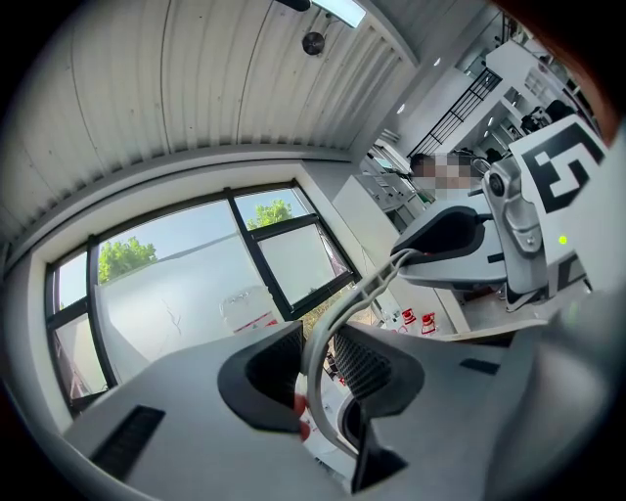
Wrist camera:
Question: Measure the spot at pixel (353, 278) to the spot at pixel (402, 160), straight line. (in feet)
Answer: Approximately 21.7 ft.

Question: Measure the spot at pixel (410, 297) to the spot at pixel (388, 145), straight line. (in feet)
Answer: Approximately 23.9 ft.

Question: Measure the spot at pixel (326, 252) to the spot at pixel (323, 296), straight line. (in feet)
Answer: Approximately 1.7 ft.

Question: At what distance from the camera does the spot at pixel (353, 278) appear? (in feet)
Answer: Approximately 5.4 ft.

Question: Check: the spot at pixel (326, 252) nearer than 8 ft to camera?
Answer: Yes.

